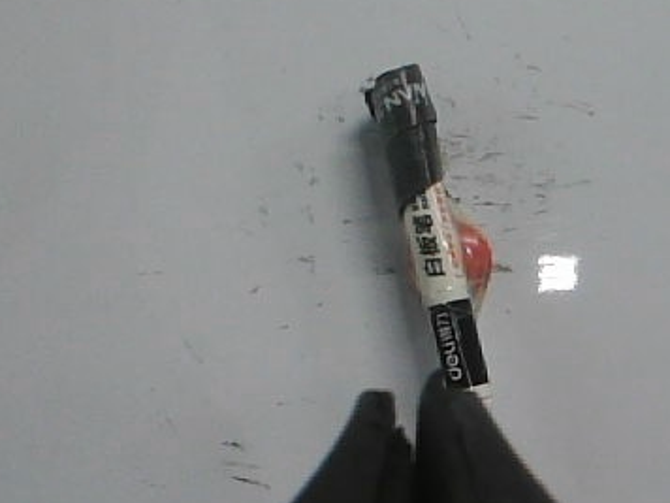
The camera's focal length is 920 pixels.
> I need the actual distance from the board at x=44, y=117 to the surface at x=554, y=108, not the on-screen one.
~17.9 cm
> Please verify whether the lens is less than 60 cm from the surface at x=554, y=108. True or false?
True.
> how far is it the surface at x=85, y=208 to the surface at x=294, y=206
Around 7.3 cm, point to point.
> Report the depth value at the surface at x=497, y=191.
Somewhere near 31.4 cm.
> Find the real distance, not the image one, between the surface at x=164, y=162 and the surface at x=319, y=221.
Roughly 5.8 cm.
